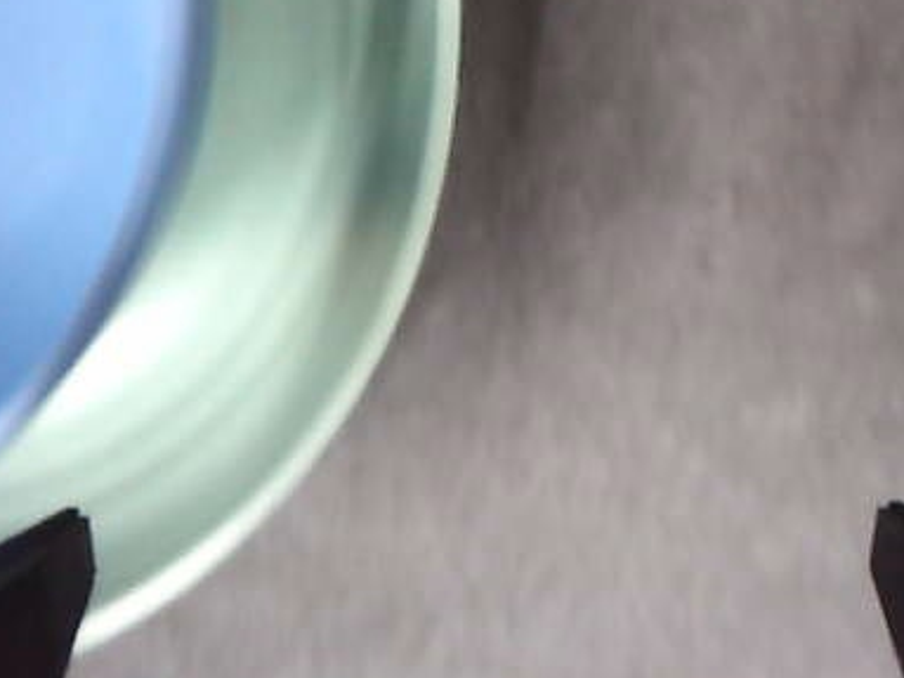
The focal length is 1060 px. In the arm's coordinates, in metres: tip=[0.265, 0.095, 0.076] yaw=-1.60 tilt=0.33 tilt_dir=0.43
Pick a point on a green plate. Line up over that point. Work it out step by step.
Green plate: pixel (234, 357)
Spot straight below the gripper: (535, 437)
Gap right in the image ~ -0.048 m
Gap up in the image ~ 0.014 m
Image right, in the arm's axes = (cos(yaw), sin(yaw)) = (cos(-1.60), sin(-1.60)) = (-0.029, -1.000)
Image up, in the arm's axes = (-sin(yaw), cos(yaw)) = (1.000, -0.029)
Move = gap right * image right + gap up * image up = -0.048 * (-0.029, -1.000) + 0.014 * (1.000, -0.029) = (0.015, 0.048) m
Target = tip + move = (0.265, 0.095) + (0.015, 0.048) = (0.280, 0.143) m
Distance to move = sqrt(0.015**2 + 0.048**2) = 0.050 m
Lined up before the move (within 0.02 m)? 0.050 >= 0.02, so no
